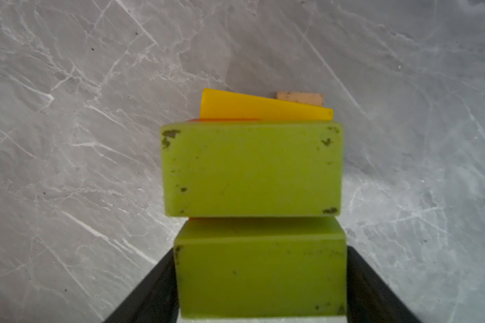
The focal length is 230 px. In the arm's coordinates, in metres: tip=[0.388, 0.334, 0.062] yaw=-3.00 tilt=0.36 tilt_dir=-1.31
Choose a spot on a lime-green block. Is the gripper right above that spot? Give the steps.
Lime-green block: at (261, 272)
Where the gripper would land: (259, 259)
Offset right in the image: about 0.002 m
Offset up in the image: about 0.006 m, ignoring height (the point only appears below the landing spot because of the viewpoint)
Image right, in the arm's axes = (cos(yaw), sin(yaw)) = (cos(-3.00), sin(-3.00)) = (-0.990, -0.141)
Image up, in the arm's axes = (-sin(yaw), cos(yaw)) = (0.141, -0.990)
Move = offset right * image right + offset up * image up = 0.002 * (-0.990, -0.141) + 0.006 * (0.141, -0.990) = (-0.001, -0.006) m
New position = tip + move = (0.388, 0.334) + (-0.001, -0.006) = (0.387, 0.328) m
Length of the move = sqrt((-0.001)^2 + (-0.006)^2) = 0.006 m
Lined up (within 0.02 m)? 0.006 < 0.02, so yes
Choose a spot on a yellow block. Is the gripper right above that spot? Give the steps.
Yellow block: at (261, 108)
Where the gripper would land: (259, 259)
Offset right in the image: about 0.001 m
Offset up in the image: about 0.057 m
Image right, in the arm's axes = (cos(yaw), sin(yaw)) = (cos(-3.00), sin(-3.00)) = (-0.990, -0.141)
Image up, in the arm's axes = (-sin(yaw), cos(yaw)) = (0.141, -0.990)
Move = offset right * image right + offset up * image up = 0.001 * (-0.990, -0.141) + 0.057 * (0.141, -0.990) = (0.007, -0.057) m
New position = tip + move = (0.388, 0.334) + (0.007, -0.057) = (0.395, 0.277) m
Length of the move = sqrt(0.007^2 + (-0.057)^2) = 0.057 m
Lined up (within 0.02 m)? 0.057 >= 0.02, so no
